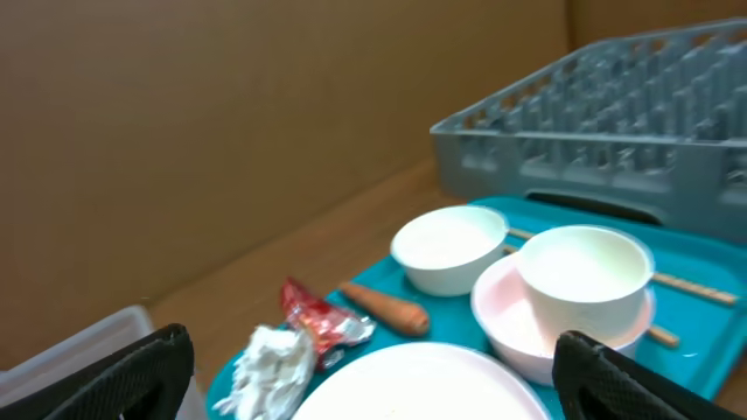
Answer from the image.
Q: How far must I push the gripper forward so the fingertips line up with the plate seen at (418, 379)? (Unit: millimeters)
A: 136 mm
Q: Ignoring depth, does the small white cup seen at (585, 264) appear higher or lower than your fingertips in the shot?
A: higher
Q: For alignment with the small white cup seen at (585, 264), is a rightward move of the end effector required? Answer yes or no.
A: yes
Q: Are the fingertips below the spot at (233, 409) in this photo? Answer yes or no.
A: no
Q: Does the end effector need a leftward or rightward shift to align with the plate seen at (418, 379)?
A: right
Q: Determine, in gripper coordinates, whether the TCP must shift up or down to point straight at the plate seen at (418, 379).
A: down
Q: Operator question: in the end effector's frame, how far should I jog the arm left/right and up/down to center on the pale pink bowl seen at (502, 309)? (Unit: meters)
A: right: 0.110 m; down: 0.146 m
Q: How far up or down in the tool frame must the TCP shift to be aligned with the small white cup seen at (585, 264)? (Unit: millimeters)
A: down: 74 mm
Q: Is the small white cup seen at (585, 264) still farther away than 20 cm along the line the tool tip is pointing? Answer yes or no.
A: no
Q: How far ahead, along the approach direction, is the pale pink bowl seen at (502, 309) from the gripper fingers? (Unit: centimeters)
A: 18.4 cm
